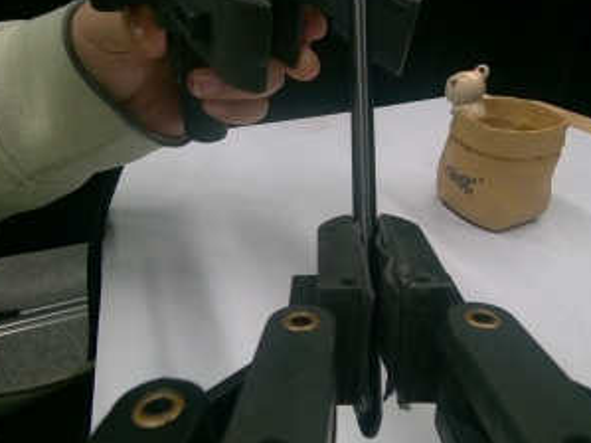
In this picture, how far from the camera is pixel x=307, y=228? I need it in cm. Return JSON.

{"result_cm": 32.1}

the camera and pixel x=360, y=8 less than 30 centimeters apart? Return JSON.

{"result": true}

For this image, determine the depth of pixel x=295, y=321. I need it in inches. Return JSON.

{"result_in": 2.8}

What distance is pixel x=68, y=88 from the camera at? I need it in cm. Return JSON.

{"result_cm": 24.0}

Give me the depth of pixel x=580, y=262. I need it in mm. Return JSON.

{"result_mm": 267}

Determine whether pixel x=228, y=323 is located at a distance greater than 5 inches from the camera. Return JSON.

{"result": true}

